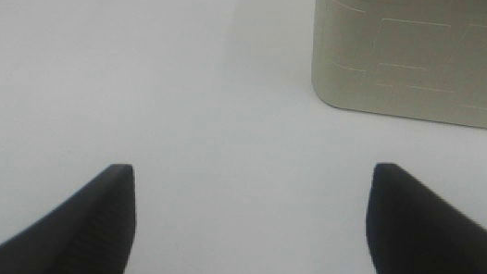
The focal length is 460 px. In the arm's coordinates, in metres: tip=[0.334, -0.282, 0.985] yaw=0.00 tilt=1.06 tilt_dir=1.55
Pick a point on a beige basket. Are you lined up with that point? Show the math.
Beige basket: pixel (426, 45)
Going straight down, the gripper lands: below the picture
Error right in the picture ~ 0.138 m
Error up in the picture ~ 0.181 m
Picture right, in the arm's axes = (cos(yaw), sin(yaw)) = (cos(0.00), sin(0.00)) = (1.000, 0.000)
Picture up, in the arm's axes = (-sin(yaw), cos(yaw)) = (0.000, 1.000)
Move = error right * picture right + error up * picture up = 0.138 * (1.000, 0.000) + 0.181 * (0.000, 1.000) = (0.138, 0.181) m
Target = tip + move = (0.334, -0.282) + (0.138, 0.181) = (0.472, -0.101) m
Distance to move = sqrt(0.138**2 + 0.181**2) = 0.228 m
Lined up (within 0.02 m)? 0.228 >= 0.02, so no
